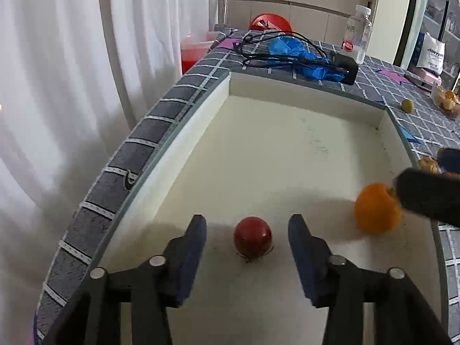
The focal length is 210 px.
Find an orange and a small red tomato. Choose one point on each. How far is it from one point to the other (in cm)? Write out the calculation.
Orange: at (377, 213), depth ~ 11.7 cm
Small red tomato: at (252, 237), depth ~ 11.5 cm
Gap across the image ~ 8.3 cm
Depth gap = 11.7 - 11.5 = 0.2 cm
Total distance = sqrt(gap across the image**2 + depth gap**2) = sqrt(8.3**2 + 0.2**2) = 8.3 cm
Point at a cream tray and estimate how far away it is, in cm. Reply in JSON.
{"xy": [307, 104], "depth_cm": 24.3}
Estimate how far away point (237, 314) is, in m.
0.098
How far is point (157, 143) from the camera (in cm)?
18.5
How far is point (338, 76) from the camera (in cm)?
32.0
